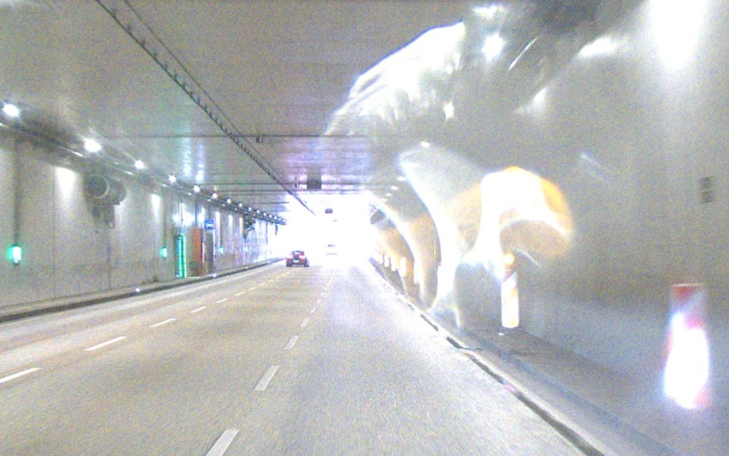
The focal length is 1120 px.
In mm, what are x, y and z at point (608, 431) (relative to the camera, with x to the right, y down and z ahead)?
(2216, 1756, 10093)

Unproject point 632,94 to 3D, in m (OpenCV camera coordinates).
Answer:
(3.22, -1.52, 13.49)

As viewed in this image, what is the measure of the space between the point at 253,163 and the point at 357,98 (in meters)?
20.1

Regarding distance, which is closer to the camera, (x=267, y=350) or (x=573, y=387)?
(x=573, y=387)

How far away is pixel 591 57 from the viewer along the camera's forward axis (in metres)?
15.7

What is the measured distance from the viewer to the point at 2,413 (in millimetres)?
10532

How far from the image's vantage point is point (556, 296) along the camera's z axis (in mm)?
18475

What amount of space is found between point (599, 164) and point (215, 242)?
59919mm

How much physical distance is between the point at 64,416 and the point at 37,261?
2301cm

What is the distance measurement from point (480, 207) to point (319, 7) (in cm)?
1243

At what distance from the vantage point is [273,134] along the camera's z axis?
1401 inches

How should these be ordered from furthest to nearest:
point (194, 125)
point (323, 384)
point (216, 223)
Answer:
point (216, 223), point (194, 125), point (323, 384)

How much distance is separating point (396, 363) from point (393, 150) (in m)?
25.5

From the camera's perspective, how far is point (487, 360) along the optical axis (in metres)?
16.9

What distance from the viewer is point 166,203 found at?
55766mm

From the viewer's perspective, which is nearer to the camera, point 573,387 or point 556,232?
point 573,387

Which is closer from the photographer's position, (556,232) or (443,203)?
(556,232)

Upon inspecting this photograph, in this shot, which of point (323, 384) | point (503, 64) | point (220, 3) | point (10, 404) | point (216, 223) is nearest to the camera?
point (10, 404)

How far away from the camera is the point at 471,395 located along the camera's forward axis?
1260 centimetres

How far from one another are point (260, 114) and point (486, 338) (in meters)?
12.6

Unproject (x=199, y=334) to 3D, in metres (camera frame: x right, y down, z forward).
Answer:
(-3.20, 1.96, 21.64)

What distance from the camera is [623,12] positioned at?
14.0 metres

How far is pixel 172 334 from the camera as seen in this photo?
2181cm
